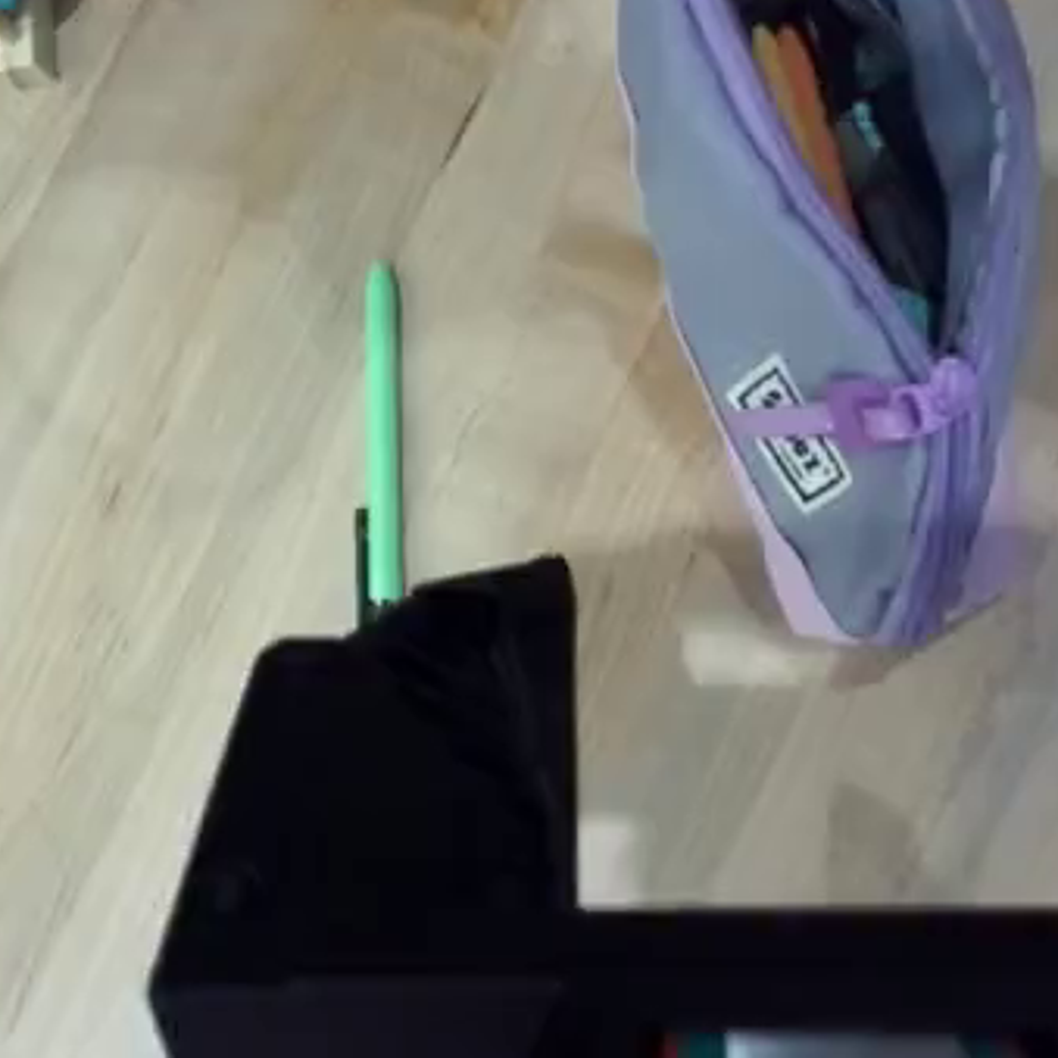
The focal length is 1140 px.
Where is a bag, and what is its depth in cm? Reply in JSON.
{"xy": [872, 388], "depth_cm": 26.7}
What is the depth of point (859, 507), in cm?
28.1
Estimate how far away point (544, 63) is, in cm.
38.5
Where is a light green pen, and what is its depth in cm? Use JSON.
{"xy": [379, 294], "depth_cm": 37.9}
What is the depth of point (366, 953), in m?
0.098
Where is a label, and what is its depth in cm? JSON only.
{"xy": [809, 466], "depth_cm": 29.1}
